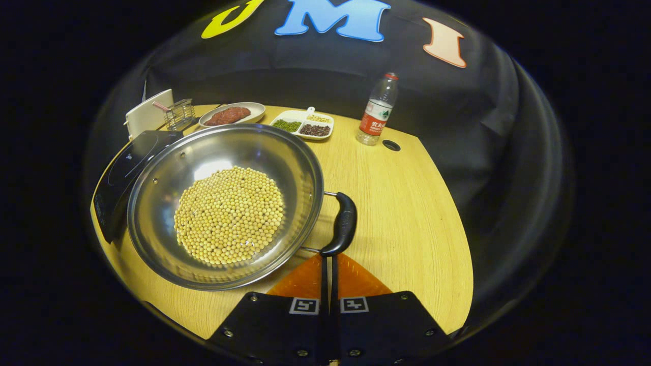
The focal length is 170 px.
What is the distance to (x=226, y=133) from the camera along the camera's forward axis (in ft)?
0.73

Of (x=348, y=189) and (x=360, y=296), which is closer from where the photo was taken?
(x=360, y=296)

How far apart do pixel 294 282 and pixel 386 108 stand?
396 mm

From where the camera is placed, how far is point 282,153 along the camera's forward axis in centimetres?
22.4

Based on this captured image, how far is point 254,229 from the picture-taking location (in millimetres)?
179

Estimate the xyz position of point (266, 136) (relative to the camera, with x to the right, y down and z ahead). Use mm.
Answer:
(-93, -88, 230)

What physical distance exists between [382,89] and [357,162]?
20.8 cm

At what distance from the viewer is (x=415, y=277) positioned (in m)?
0.17

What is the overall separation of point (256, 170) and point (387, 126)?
0.49 meters

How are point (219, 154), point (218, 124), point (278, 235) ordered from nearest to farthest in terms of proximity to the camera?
point (278, 235), point (219, 154), point (218, 124)

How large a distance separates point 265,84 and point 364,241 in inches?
23.89

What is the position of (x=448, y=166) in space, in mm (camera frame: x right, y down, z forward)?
(503, -96, 533)

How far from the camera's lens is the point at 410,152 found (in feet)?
1.37

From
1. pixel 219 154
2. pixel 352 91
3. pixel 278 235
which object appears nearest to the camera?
pixel 278 235

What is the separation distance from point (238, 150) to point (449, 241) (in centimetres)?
41.1

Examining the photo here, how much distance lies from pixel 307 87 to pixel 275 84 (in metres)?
0.12

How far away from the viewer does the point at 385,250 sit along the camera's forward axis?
0.656 ft

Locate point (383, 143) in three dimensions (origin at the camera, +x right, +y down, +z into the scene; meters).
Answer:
(0.161, -0.141, 0.429)

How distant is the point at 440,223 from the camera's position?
0.25 metres

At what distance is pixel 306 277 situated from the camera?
9.5 cm

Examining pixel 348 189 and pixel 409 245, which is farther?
pixel 348 189

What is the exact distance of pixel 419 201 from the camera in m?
0.28

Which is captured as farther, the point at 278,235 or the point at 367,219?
the point at 367,219
